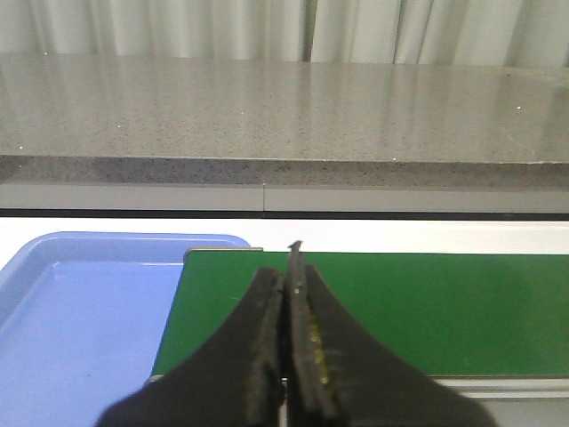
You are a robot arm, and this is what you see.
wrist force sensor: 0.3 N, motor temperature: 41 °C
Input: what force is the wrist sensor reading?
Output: the wrist sensor is reading 0.3 N.
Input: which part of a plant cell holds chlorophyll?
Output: the chloroplasts
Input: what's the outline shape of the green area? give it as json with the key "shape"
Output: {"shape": "rectangle"}
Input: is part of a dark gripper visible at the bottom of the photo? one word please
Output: yes
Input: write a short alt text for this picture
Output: dark gripper over a green surface
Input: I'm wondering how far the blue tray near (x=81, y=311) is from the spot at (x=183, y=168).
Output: approx 21.6 cm
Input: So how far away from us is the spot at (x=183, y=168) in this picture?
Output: 58.4 cm or so.
